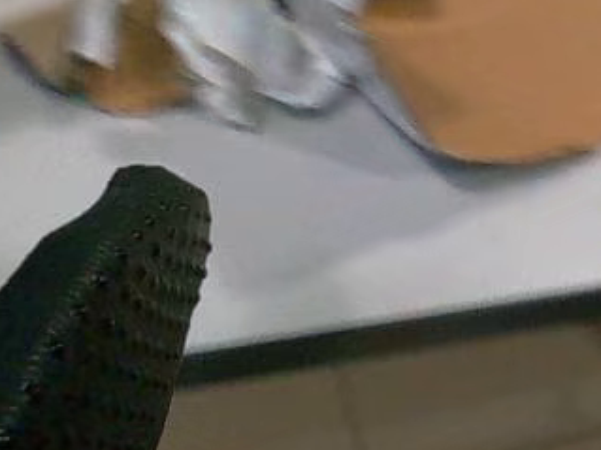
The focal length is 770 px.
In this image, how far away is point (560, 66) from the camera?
26.8 cm

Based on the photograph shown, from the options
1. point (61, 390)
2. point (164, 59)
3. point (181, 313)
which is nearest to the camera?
point (61, 390)

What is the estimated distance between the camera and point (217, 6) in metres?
0.235

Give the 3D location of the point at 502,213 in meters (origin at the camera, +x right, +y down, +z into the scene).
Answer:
(0.060, -0.003, 0.224)

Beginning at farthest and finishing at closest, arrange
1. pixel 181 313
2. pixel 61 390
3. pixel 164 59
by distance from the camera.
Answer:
pixel 164 59 → pixel 181 313 → pixel 61 390

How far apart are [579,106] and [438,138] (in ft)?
0.217

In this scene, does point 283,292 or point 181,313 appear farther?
point 283,292

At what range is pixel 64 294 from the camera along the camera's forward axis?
7.2 cm

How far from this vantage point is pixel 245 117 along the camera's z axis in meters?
0.255

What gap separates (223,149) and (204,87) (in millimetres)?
29

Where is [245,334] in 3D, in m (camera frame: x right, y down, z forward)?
(-0.013, 0.027, 0.201)

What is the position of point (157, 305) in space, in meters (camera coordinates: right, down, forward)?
(-0.015, 0.008, 0.087)

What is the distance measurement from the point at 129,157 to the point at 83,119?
2.7 cm

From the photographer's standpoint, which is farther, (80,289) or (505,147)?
(505,147)

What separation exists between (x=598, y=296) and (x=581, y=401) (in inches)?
30.97

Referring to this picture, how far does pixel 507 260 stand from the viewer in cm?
21.1

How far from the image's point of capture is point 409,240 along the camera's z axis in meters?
0.220

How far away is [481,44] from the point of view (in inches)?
11.20

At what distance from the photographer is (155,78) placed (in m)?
0.266

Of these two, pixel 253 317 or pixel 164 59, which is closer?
pixel 253 317

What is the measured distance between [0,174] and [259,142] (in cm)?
7.8

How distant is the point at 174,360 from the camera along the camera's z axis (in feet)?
0.304

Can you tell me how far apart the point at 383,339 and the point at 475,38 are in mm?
140
